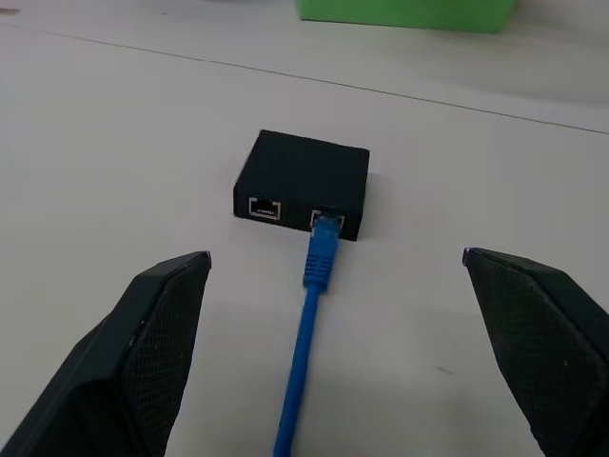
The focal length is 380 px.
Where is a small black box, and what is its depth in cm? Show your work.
Position in the image: (295, 178)
Edges: (242, 171), (364, 196)
Apparent span = sqrt((364 - 242)^2 + (196 - 171)^2) = 125 px
Real span: about 5.4 cm
Distance from the camera = focal length * real span / apparent span = 380 * 5.4 / 125 = 16.4 cm
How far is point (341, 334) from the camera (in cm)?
13.5
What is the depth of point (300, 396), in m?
0.12
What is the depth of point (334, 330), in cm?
13.6
